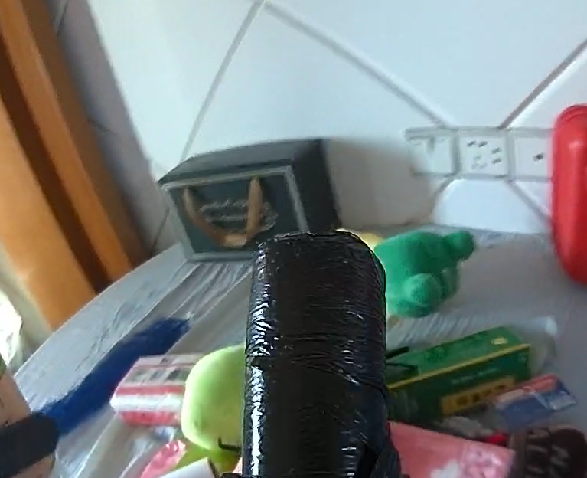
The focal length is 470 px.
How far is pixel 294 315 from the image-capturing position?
0.108m

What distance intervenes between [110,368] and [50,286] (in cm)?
57.2

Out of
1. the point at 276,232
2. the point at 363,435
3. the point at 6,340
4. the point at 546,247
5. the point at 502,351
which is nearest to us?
the point at 363,435

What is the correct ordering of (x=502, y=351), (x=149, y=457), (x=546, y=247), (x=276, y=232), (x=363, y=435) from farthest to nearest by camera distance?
(x=276, y=232) > (x=546, y=247) > (x=149, y=457) > (x=502, y=351) > (x=363, y=435)

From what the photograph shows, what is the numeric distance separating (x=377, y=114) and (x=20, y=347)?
1307mm

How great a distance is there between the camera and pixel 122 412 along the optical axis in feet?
1.736

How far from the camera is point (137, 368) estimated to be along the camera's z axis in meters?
0.571

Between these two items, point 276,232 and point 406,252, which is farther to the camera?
point 276,232

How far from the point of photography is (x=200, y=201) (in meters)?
0.805

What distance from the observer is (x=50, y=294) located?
3.628 ft

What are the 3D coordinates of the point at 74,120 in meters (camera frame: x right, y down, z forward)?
(-0.437, -0.263, 0.874)

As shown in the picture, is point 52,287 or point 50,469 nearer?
point 50,469

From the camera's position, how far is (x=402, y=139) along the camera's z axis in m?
0.734

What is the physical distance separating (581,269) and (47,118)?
0.967 metres

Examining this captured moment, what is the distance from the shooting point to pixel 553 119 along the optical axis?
0.609m

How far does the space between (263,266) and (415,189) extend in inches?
26.91

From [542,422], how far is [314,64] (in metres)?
0.606

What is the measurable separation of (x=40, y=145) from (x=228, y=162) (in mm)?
448

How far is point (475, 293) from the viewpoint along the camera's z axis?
601 mm

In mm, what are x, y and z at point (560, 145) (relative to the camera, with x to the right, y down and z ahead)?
(319, -134, 509)

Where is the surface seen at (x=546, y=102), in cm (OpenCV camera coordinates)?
(35.5, -22.1, 60.2)

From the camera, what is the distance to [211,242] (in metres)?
0.845
